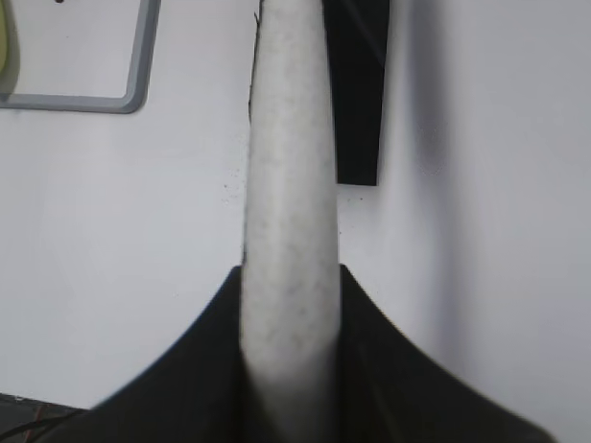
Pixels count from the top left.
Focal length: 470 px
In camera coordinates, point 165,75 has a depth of 33 cm.
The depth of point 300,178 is 9 cm.
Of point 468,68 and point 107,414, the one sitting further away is point 468,68.
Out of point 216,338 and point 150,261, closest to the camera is point 216,338.
